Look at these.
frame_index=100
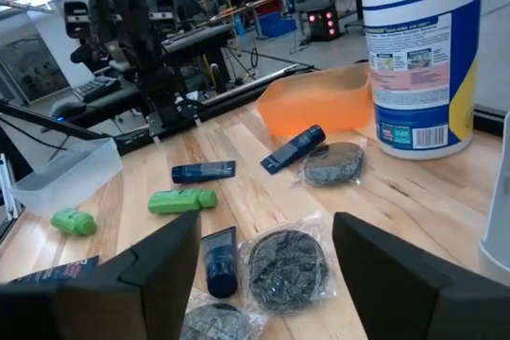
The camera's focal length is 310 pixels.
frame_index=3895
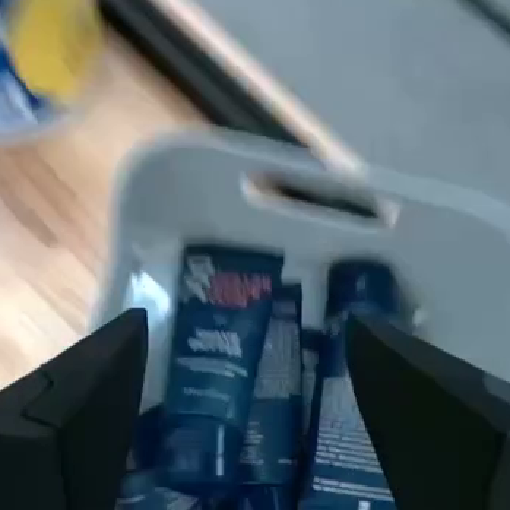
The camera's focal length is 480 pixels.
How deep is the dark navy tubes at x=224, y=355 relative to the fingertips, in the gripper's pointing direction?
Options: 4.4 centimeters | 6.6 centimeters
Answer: 4.4 centimeters
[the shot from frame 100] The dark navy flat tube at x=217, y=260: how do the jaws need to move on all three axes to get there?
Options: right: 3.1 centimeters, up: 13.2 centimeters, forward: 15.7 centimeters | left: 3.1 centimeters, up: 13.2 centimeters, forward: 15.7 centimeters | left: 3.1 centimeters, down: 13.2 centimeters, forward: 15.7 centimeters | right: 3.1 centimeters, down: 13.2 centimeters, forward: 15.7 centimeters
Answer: left: 3.1 centimeters, down: 13.2 centimeters, forward: 15.7 centimeters
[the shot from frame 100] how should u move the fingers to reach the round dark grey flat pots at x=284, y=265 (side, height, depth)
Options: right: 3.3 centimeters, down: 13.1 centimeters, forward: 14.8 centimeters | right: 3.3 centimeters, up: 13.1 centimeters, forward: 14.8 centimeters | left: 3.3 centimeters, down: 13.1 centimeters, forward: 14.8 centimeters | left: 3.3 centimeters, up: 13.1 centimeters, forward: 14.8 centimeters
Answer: right: 3.3 centimeters, down: 13.1 centimeters, forward: 14.8 centimeters
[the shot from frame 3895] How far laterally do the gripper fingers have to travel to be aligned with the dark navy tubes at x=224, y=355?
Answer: Left: 0.3 centimeters
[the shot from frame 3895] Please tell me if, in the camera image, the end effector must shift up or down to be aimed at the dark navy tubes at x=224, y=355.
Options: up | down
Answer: down
